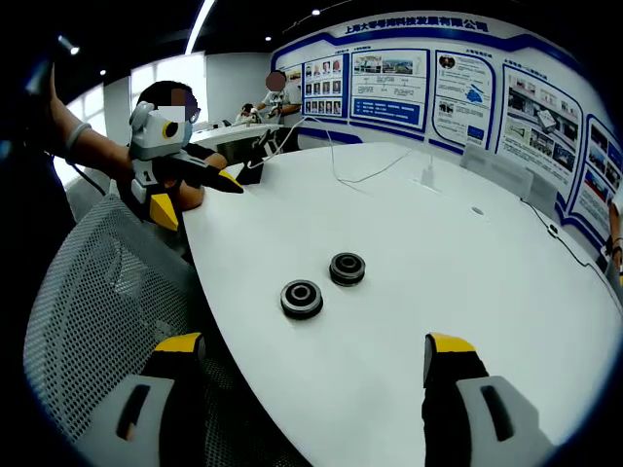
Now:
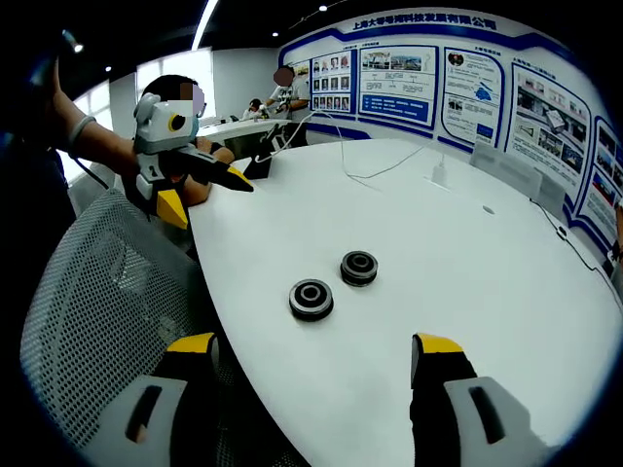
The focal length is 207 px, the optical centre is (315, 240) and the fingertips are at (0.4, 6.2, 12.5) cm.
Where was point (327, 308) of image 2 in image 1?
[317, 306]
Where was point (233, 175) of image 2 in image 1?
[224, 178]
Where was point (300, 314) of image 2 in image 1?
[291, 313]
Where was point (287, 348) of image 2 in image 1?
[280, 346]
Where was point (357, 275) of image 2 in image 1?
[345, 276]
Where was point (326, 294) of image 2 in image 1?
[316, 293]
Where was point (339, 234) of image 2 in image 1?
[328, 237]
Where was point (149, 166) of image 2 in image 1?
[143, 172]
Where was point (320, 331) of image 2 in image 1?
[311, 329]
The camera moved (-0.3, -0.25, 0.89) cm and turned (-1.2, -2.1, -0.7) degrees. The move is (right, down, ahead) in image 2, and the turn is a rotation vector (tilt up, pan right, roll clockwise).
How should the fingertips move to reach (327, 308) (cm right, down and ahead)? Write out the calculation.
In image 1: (317, 306)
Lens distortion: small
With the camera's turn undone = (317, 306) rotated by (1.2, 2.1, 0.7) degrees = (324, 301)
Parallax in y = 301 - 308 = -7 px, too small to triangulate
Depth ≈ 18.7 cm
Right of the camera ≈ 1.2 cm
Down from the camera ≈ 6.4 cm
Offset = (right, down, depth) - fingertips = (1.2, 6.4, 18.7) - (0.4, 6.2, 12.5) = (0.8, 0.2, 6.2) cm
Would the fingertips close on that exact spot? no
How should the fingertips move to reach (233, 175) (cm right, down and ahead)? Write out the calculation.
In image 1: (224, 178)
Lens distortion: small
With the camera's turn undone = (224, 178) rotated by (1.2, 2.1, 0.7) degrees = (233, 173)
Parallax in y = 173 - 175 = -2 px, too small to triangulate
Depth ≈ 21.2 cm
Right of the camera ≈ -9.3 cm
Down from the camera ≈ -7.3 cm
Offset = (right, down, depth) - fingertips = (-9.3, -7.3, 21.2) - (0.4, 6.2, 12.5) = (-9.7, -13.5, 8.7) cm
Would the fingertips close on that exact spot? no
